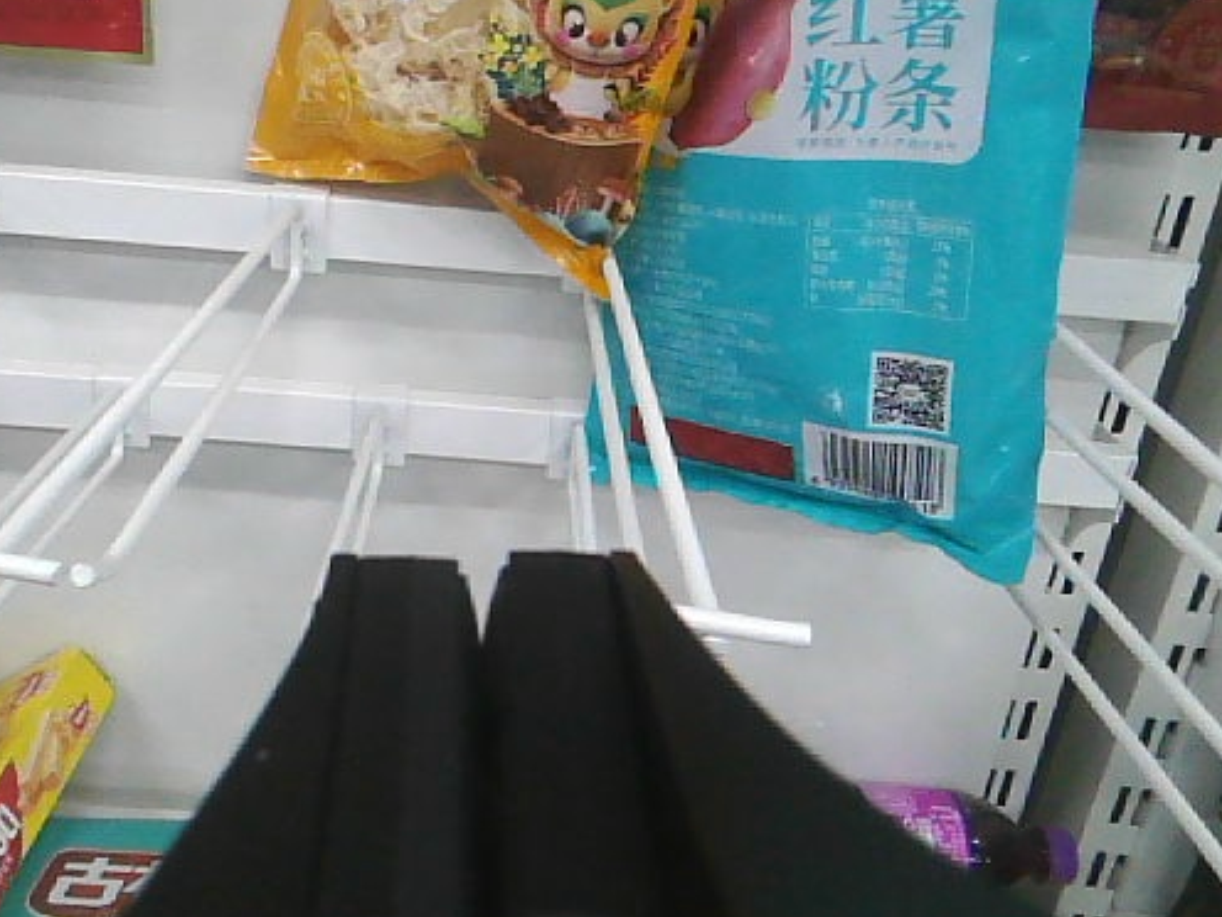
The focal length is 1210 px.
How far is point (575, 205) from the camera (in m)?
0.471
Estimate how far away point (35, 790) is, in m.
0.595
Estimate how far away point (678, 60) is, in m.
0.453
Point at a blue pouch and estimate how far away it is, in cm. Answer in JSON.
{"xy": [841, 260], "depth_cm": 45.2}
